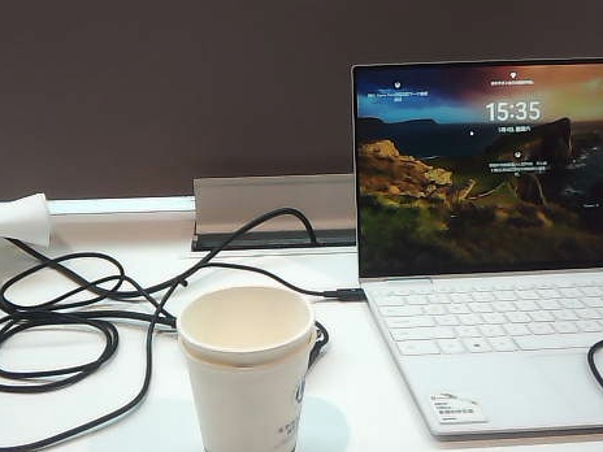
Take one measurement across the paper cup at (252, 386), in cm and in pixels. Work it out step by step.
True span ≈ 5.8 cm
Opposite edges: (192, 386), (303, 386)
Span in pixels = 303 - 192 = 111 px
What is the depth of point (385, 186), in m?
0.54
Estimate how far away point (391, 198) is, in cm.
54.3
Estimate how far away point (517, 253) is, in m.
0.55
